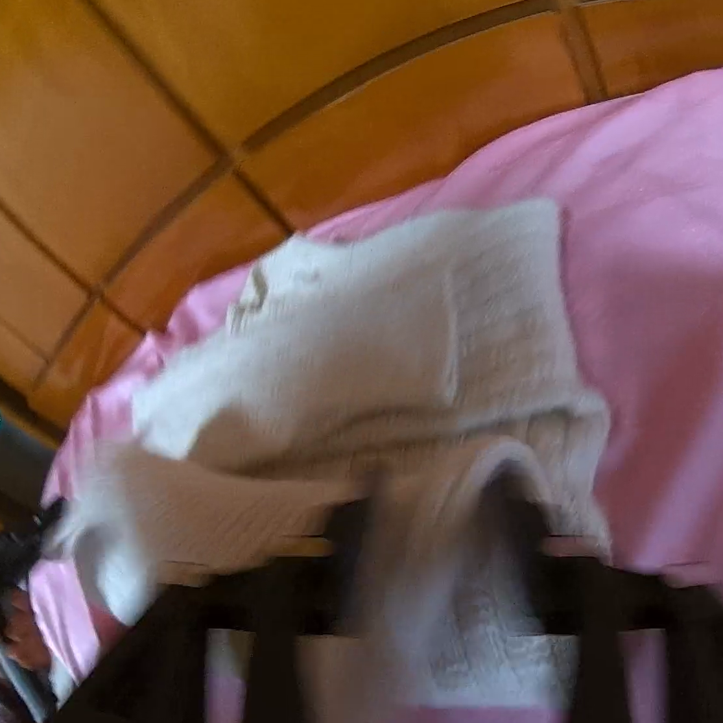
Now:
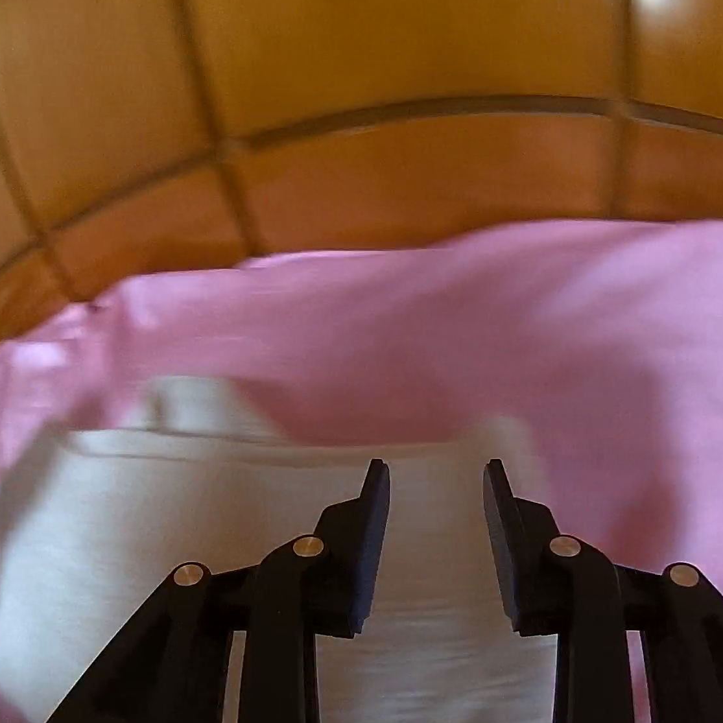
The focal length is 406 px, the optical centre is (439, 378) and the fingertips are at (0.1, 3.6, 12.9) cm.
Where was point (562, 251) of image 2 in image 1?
[556, 141]
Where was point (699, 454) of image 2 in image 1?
out of view
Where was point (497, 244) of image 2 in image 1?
[495, 154]
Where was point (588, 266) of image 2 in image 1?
[582, 147]
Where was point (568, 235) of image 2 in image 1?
[561, 125]
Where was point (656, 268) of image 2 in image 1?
[648, 129]
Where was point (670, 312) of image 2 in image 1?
[670, 164]
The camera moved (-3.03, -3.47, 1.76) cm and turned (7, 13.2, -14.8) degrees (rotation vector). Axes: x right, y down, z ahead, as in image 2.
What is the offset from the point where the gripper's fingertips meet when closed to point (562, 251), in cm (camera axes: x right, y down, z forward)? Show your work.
Match in image 1: (556, 141)
Lens distortion: too large to triangulate
Depth by eye: about 30.5 cm
Right of the camera: about 9.9 cm
Down from the camera: about -10.3 cm
From the fingertips = (right, down, depth) - fingertips = (9.9, -10.3, 30.5) - (0.1, 3.6, 12.9) = (9.8, -13.9, 17.6) cm
Between the fingers? no
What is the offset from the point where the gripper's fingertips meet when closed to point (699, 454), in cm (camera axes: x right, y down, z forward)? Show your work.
Match in image 1: out of view, so can't triangulate
Depth by eye: about 19.9 cm
Right of the camera: about 15.2 cm
Down from the camera: about 4.4 cm
From the fingertips = (right, down, depth) - fingertips = (15.2, 4.4, 19.9) - (0.1, 3.6, 12.9) = (15.1, 0.8, 7.0) cm
Between the fingers? no
